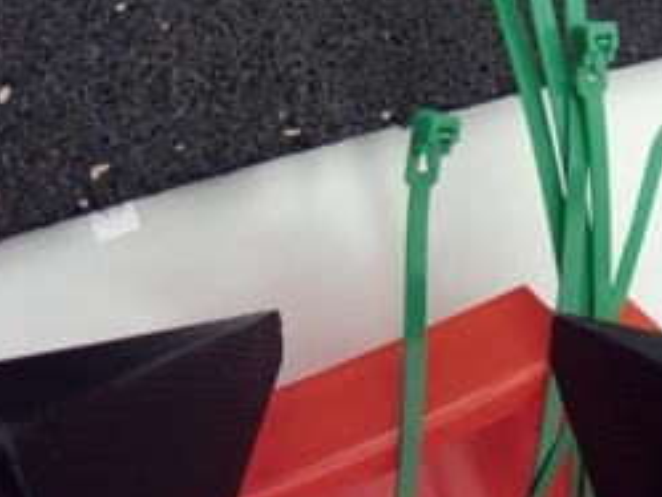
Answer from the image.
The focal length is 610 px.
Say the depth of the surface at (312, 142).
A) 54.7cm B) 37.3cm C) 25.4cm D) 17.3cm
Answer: D
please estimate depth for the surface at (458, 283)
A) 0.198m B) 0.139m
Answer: A
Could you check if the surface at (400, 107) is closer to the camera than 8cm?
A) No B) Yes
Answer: A
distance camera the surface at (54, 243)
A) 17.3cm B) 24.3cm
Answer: A
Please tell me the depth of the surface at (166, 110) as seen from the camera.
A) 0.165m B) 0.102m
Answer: A
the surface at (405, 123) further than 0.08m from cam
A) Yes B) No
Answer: A
